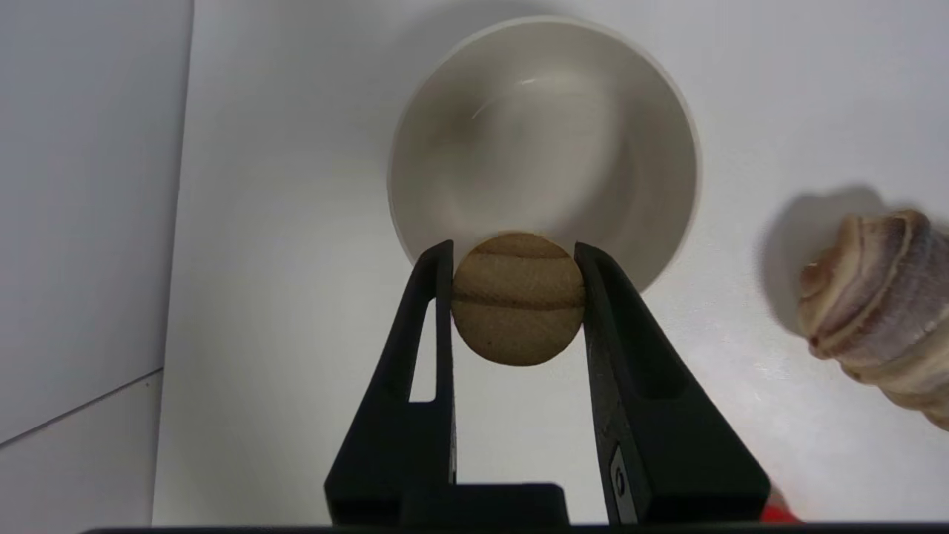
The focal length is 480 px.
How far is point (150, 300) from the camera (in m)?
0.273
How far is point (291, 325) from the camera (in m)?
0.271
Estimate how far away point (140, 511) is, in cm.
30.3
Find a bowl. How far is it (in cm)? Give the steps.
Location: (660, 133)
Endpoints: (394, 128), (700, 166)
Span in the image = sqrt((700 - 394)^2 + (166 - 128)^2) = 308 px
Physical span: about 11.2 cm
Depth = focal length * physical span / span in the image = 480 * 11.2 / 308 = 17.5 cm
